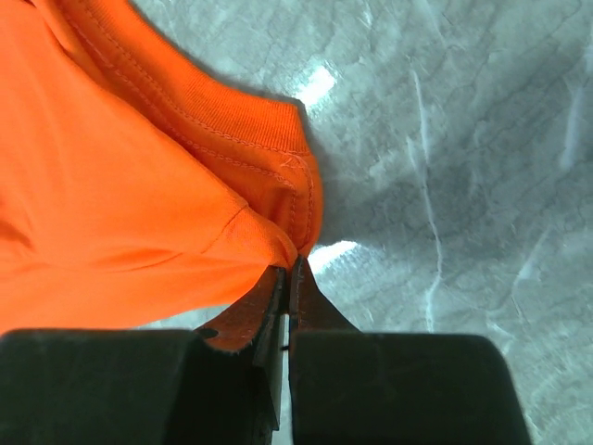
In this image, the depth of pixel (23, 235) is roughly 9 inches.
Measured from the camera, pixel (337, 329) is 3 inches away.
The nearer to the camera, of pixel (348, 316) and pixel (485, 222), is pixel (485, 222).
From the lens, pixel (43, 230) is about 9 inches away.
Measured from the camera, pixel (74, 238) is 8 inches away.
